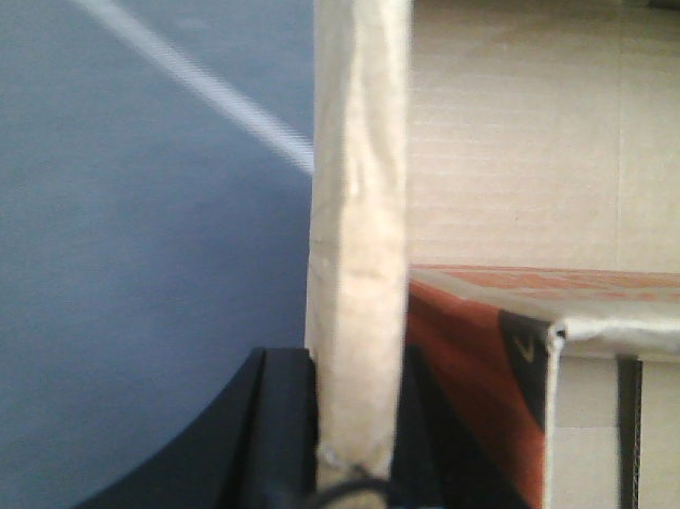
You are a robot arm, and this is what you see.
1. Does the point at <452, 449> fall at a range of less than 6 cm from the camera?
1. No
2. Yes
1
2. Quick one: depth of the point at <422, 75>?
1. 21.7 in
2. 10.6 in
2
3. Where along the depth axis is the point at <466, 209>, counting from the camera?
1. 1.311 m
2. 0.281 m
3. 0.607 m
2
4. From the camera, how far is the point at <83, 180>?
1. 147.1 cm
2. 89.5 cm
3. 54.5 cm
3
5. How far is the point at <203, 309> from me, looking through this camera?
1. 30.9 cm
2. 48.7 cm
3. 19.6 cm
2
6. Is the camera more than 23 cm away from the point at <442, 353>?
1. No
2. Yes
1
